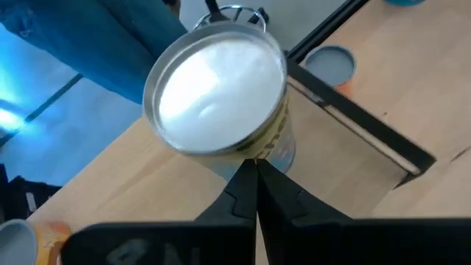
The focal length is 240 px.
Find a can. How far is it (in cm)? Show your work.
Location: (215, 104)
Edges: (144, 110), (287, 94)
Apparent size = √((287 - 144)² + (110 - 94)²) = 144 px
Physical size ≈ 6.7 cm
Distance = focal length × physical size / apparent size = 240 × 6.7 / 144 = 11.2 cm
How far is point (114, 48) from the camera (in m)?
0.701
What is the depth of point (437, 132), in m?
0.287
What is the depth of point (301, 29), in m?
1.357
